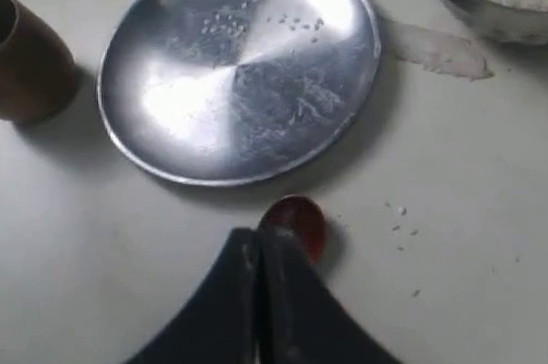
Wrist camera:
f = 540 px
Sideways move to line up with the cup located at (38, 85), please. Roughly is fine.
15 centimeters to the left
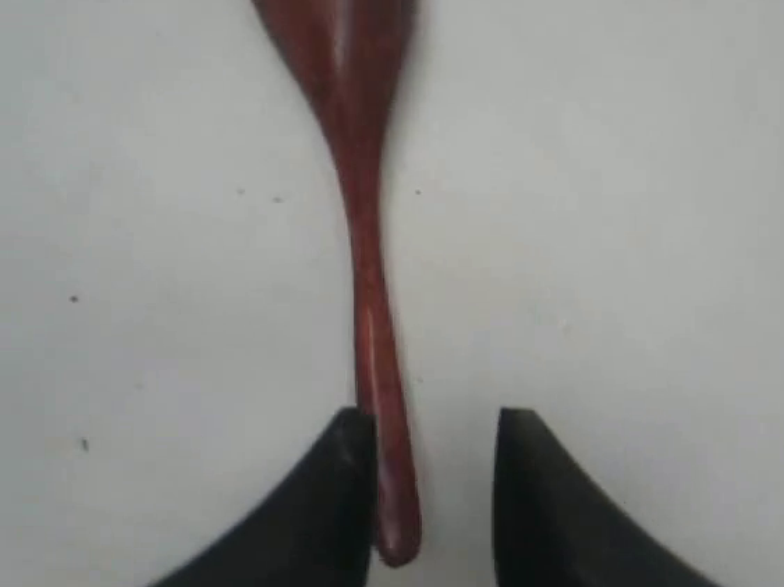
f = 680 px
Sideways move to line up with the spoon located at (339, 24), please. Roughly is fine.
2 centimeters to the left
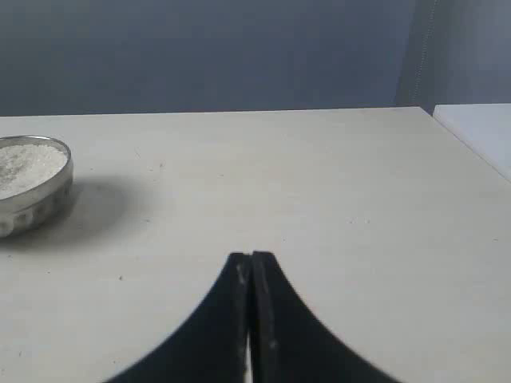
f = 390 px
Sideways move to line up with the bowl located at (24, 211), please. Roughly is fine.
21 centimeters to the left
